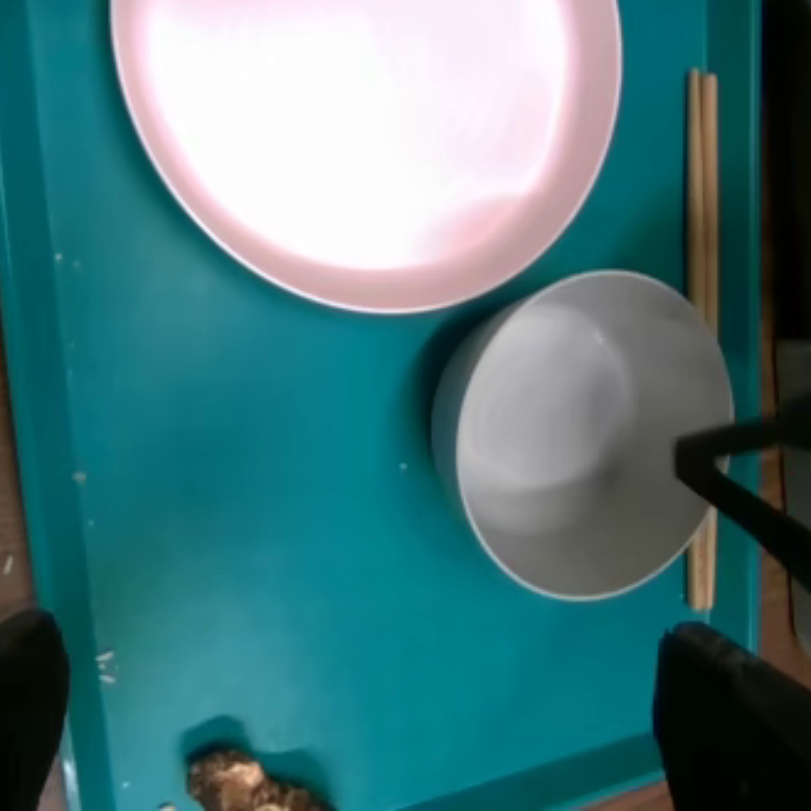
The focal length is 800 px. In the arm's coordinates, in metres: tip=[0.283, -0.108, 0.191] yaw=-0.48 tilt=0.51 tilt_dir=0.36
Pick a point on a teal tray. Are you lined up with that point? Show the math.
Teal tray: at (260, 560)
Where the gripper would land: (162, 418)
Error right in the picture ≈ 0.034 m
Error up in the picture ≈ -0.055 m
Picture right, in the arm's axes = (cos(yaw), sin(yaw)) = (cos(-0.48), sin(-0.48)) = (0.887, -0.462)
Picture up, in the arm's axes = (-sin(yaw), cos(yaw)) = (0.462, 0.887)
Move = error right * picture right + error up * picture up = 0.034 * (0.887, -0.462) + (-0.055) * (0.462, 0.887) = (0.005, -0.064) m
Goal = tip + move = (0.283, -0.108) + (0.005, -0.064) = (0.288, -0.172) m
Length of the move = sqrt(0.005^2 + (-0.064)^2) = 0.064 m
Lined up (within 0.02 m)? 0.064 >= 0.02, so no
